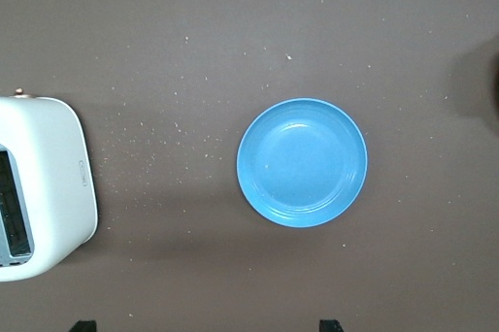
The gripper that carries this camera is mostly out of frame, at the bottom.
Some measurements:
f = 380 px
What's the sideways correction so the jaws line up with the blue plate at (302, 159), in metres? It's 0.117 metres to the right.
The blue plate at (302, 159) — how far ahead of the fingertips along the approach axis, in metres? I'd say 0.429 metres.
